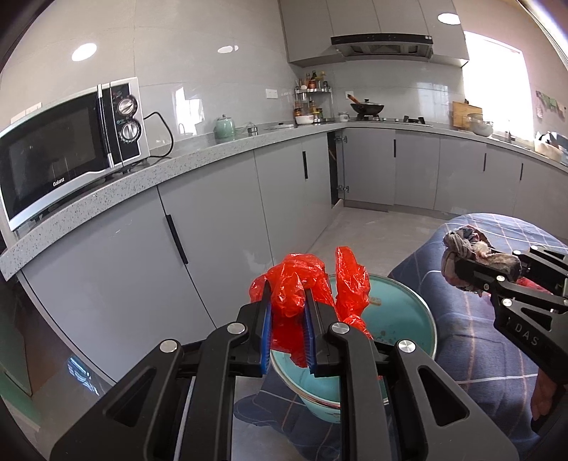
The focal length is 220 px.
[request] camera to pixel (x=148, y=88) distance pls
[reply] 76.1 centimeters, roughly.
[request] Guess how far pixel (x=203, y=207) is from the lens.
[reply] I'd say 58.8 centimeters.
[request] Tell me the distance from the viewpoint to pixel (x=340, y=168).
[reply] Around 182.0 centimeters.
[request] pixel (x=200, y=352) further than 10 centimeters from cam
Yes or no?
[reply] no
